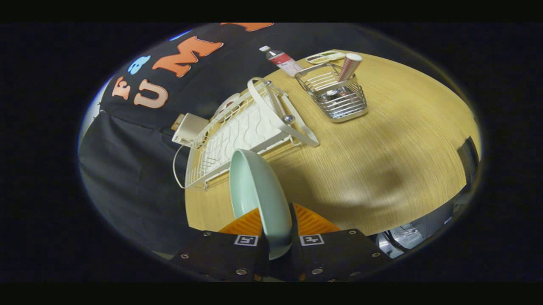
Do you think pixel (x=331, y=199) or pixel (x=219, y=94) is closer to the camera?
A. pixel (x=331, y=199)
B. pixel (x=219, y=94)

A

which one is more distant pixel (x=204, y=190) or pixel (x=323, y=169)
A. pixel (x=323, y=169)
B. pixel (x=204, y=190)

B

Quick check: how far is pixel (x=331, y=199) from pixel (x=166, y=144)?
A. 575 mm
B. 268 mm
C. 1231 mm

C

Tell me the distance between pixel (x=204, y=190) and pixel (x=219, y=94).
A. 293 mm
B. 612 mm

B

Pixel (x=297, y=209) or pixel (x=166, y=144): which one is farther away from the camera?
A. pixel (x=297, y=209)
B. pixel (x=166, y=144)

B

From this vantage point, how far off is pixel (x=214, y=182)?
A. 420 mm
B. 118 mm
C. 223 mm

A

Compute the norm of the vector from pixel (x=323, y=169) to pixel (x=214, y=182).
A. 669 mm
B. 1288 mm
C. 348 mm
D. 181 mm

C

